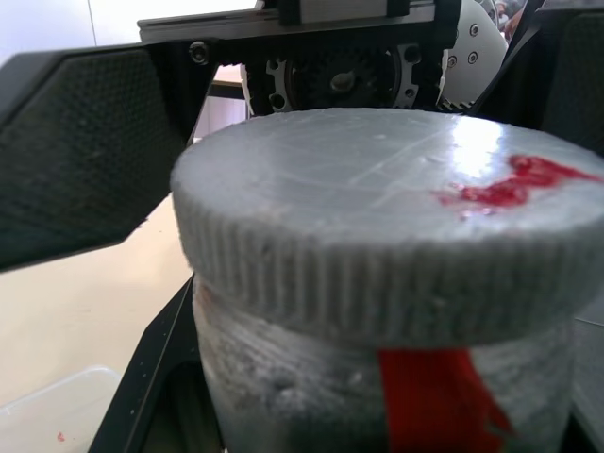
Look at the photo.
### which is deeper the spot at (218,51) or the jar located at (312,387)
The spot at (218,51)

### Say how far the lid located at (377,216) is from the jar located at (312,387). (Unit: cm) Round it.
About 3 cm

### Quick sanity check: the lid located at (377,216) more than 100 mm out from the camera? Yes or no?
No

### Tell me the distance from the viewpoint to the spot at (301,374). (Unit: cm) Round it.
About 6 cm

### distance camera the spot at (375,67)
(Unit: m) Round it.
About 0.10 m

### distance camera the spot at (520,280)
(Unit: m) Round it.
About 0.05 m

